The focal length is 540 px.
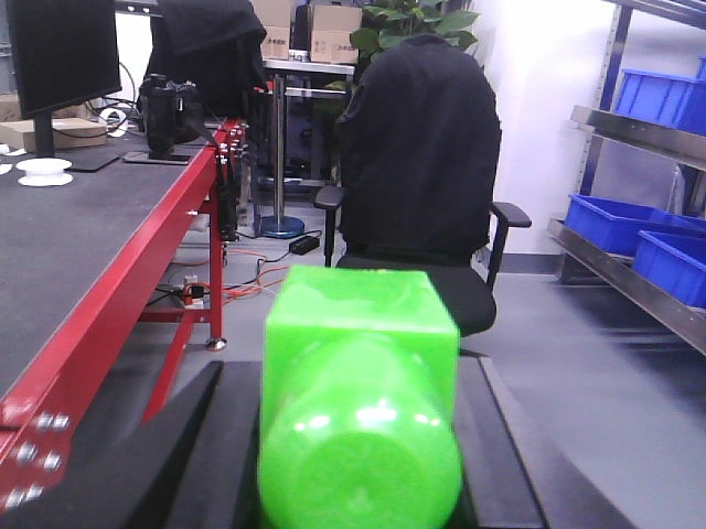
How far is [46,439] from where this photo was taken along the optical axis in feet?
1.88

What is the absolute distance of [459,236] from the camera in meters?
2.00

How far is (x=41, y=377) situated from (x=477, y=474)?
0.63 m

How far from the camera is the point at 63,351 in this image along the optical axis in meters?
0.65

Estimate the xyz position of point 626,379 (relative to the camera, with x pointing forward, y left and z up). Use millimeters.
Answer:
(2138, -1112, -544)

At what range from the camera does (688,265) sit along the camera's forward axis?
2026mm

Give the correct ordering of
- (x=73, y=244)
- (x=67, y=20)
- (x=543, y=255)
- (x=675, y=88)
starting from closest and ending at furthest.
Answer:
(x=73, y=244), (x=67, y=20), (x=675, y=88), (x=543, y=255)

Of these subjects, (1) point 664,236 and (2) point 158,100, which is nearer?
(2) point 158,100

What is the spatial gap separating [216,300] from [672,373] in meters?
1.84

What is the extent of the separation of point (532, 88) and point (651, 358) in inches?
54.18

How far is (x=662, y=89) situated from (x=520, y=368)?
48.36 inches

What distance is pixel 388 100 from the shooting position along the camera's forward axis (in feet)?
6.32

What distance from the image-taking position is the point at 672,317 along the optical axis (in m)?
2.05

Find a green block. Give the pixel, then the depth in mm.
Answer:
(357, 408), 76 mm

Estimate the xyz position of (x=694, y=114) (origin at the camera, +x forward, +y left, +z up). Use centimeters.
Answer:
(204.8, -132.2, 47.2)

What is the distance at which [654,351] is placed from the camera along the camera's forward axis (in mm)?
2366

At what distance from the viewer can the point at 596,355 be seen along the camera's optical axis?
7.501 ft

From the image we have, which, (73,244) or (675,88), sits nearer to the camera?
(73,244)
